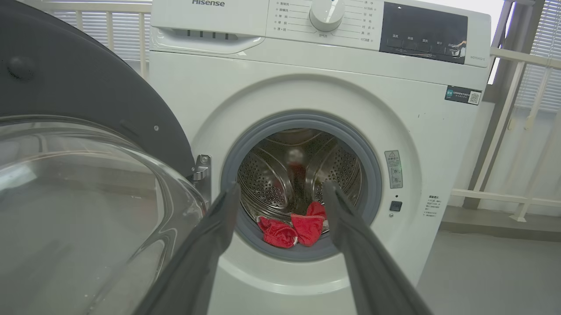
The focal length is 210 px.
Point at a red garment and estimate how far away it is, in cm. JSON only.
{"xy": [279, 233], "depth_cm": 51.2}
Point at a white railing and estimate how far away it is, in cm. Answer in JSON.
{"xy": [511, 55], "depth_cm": 75.4}
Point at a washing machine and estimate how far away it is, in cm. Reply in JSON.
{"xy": [318, 90], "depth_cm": 38.0}
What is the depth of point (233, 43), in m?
0.358
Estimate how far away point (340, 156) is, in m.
0.712
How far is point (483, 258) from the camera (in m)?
1.031
